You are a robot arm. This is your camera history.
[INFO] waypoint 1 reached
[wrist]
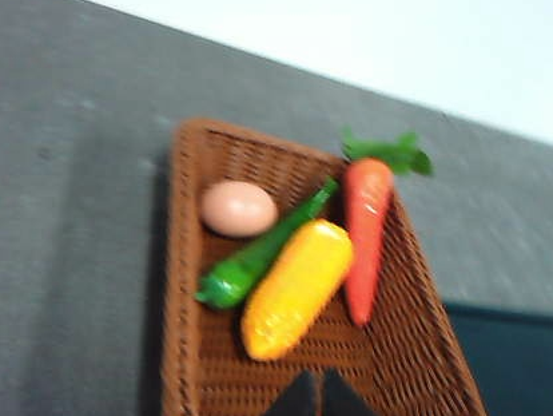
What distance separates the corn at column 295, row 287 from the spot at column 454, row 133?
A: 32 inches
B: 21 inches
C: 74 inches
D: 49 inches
B
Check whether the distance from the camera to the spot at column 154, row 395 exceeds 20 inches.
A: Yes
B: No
B
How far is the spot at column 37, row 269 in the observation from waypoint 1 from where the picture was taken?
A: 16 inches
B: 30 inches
A
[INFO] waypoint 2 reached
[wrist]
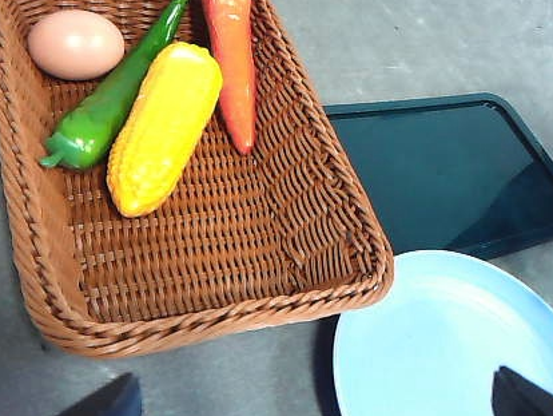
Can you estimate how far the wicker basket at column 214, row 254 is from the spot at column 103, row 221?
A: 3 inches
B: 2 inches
A
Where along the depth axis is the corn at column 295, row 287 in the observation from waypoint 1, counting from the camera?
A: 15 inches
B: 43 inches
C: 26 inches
A
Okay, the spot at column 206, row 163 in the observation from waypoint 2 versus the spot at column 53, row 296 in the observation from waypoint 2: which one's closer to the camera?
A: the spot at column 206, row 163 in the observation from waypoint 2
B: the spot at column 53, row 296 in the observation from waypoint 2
B
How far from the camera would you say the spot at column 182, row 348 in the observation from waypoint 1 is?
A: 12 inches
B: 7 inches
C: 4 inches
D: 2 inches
A
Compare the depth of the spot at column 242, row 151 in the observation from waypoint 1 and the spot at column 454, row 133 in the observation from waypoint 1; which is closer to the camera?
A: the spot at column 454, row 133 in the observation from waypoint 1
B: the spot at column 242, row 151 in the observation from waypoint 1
B
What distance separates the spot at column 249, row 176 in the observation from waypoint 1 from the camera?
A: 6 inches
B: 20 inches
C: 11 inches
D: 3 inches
B
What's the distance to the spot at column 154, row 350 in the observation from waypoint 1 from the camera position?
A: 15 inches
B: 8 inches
A
